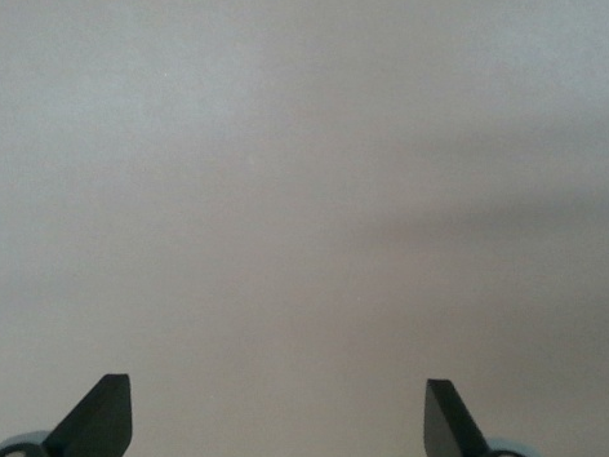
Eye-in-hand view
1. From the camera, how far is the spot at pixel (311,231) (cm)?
Approximately 59.4 cm.
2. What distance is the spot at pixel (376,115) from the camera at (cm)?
Approximately 56.3 cm.
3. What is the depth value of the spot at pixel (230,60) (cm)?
Approximately 55.5 cm.
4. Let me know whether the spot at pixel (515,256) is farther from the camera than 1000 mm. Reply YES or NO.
NO.
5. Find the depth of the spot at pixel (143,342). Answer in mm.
Approximately 633 mm.
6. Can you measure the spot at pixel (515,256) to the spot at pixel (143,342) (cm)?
Approximately 46.9 cm.
